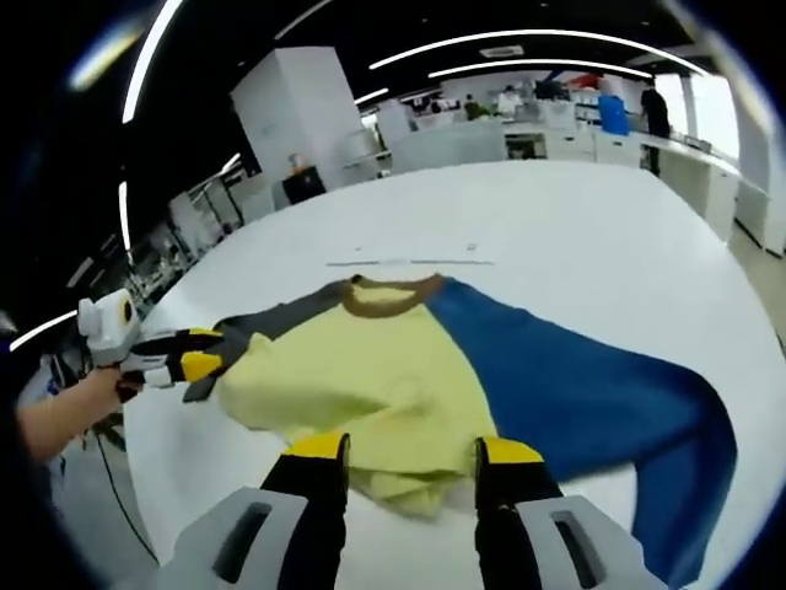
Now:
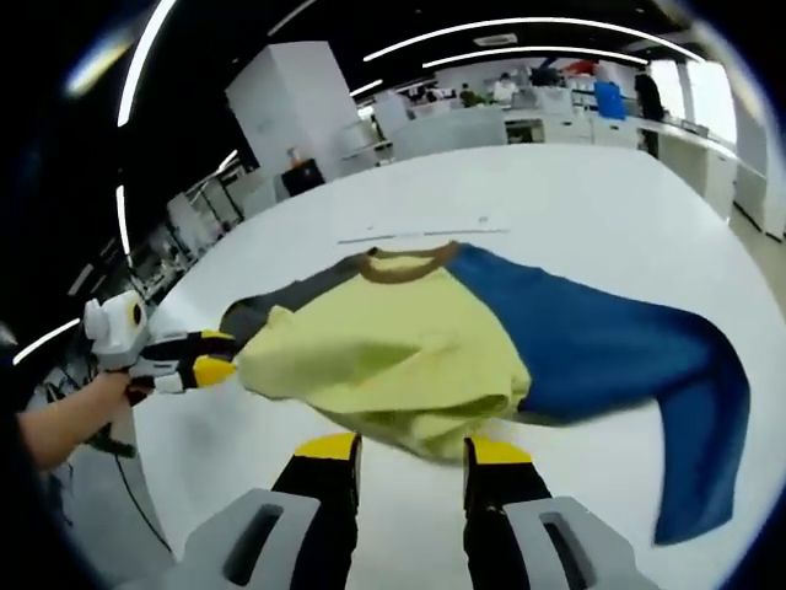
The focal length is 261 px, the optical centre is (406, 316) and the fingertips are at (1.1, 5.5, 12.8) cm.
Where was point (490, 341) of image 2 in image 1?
[463, 395]
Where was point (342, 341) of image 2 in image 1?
[317, 379]
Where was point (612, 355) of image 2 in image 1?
[593, 415]
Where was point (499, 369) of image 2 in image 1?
[468, 430]
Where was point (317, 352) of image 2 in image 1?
[293, 388]
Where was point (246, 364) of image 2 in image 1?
[226, 391]
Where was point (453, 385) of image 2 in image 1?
[420, 447]
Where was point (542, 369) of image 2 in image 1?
[515, 429]
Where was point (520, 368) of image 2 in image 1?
[491, 429]
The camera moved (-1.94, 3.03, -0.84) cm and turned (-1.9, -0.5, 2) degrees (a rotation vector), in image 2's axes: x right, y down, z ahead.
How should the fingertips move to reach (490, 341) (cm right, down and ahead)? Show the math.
In image 1: (463, 395)
Lens distortion: small
Corrected for the turn = (463, 395) rotated by (1.9, 0.5, -2) degrees = (467, 384)
Shift in y = 384 - 341 = 43 px
Pixels from centre = 384 - 316 = 68 px
Depth = (focal length * move down - pixels from centre * move ahead) / shift = (261 * 3.03 - 68 * (-0.84)) / 43 = (790.83 - (-57.12)) / 43 = 847.95 / 43 = 19.7 cm
Right of the camera ~ 6.6 cm
Down from the camera ~ 2.0 cm
Offset = (right, down, depth) - fingertips = (6.6, 2.0, 19.7) - (1.1, 5.5, 12.8) = (5.5, -3.5, 6.9) cm
Is that point where the fingertips would close? no
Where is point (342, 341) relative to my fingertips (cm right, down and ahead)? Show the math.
In image 1: (317, 379)
Lens distortion: too large to triangulate
Depth by eye ~ 19.6 cm
Right of the camera ~ -5.0 cm
Down from the camera ~ 1.9 cm
Offset = (right, down, depth) - fingertips = (-5.0, 1.9, 19.6) - (1.1, 5.5, 12.8) = (-6.1, -3.6, 6.8) cm
Is that point where the fingertips would close? no
